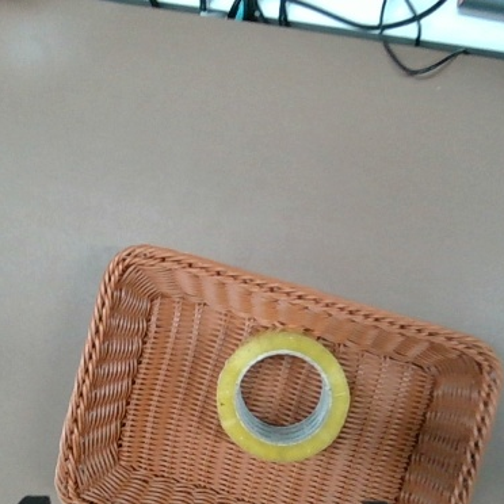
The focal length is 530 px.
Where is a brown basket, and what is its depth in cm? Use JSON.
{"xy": [149, 466], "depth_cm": 51.2}
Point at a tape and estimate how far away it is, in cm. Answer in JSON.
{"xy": [287, 443], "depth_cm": 45.4}
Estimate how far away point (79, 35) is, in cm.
50.4
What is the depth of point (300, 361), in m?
0.499
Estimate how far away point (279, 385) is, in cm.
50.1
